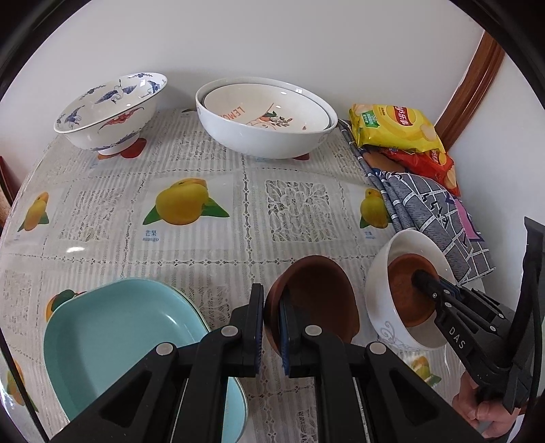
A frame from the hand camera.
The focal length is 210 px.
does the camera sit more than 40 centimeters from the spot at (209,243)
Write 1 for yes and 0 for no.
0

